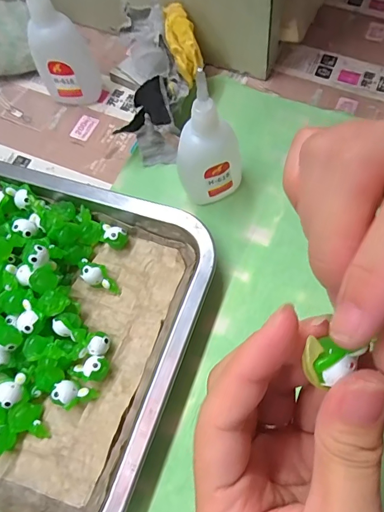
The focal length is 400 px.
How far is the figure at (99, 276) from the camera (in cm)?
26.1
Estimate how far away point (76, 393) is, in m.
0.23
